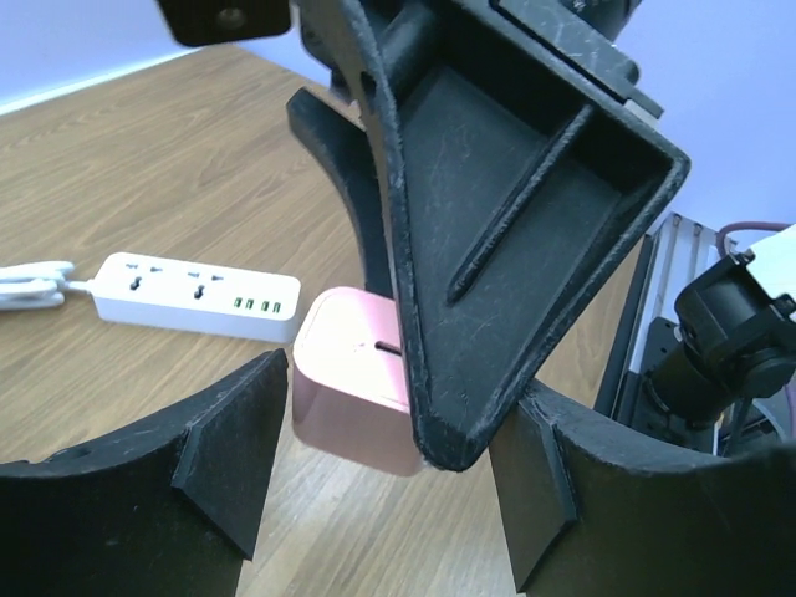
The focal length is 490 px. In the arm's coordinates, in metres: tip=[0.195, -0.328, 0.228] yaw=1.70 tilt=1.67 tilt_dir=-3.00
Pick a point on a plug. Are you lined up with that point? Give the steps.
Plug: at (347, 397)
Spot straight below the gripper: (382, 358)
Gap right in the image ≈ -0.011 m
Gap up in the image ≈ -0.035 m
Image right, in the arm's axes = (cos(yaw), sin(yaw)) = (cos(1.70), sin(1.70)) = (-0.129, 0.992)
Image up, in the arm's axes = (-sin(yaw), cos(yaw)) = (-0.992, -0.129)
Move = gap right × image right + gap up × image up = -0.011 × (-0.129, 0.992) + (-0.035) × (-0.992, -0.129) = (0.036, -0.006) m
Goal = tip + move = (0.195, -0.328) + (0.036, -0.006) = (0.231, -0.334) m
Length of the move = √(0.036² + (-0.006)²) = 0.036 m
Lined up (within 0.02 m)? 0.036 ≥ 0.02, so no
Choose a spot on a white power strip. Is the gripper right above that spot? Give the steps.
White power strip: at (199, 292)
Spot straight below the gripper: (382, 358)
Gap right in the image ≈ -0.128 m
Gap up in the image ≈ 0.192 m
Image right, in the arm's axes = (cos(yaw), sin(yaw)) = (cos(1.70), sin(1.70)) = (-0.129, 0.992)
Image up, in the arm's axes = (-sin(yaw), cos(yaw)) = (-0.992, -0.129)
Move = gap right × image right + gap up × image up = -0.128 × (-0.129, 0.992) + 0.192 × (-0.992, -0.129) = (-0.174, -0.152) m
Goal = tip + move = (0.195, -0.328) + (-0.174, -0.152) = (0.021, -0.480) m
Length of the move = √((-0.174)² + (-0.152)²) = 0.231 m
Lined up (within 0.02 m)? 0.231 ≥ 0.02, so no
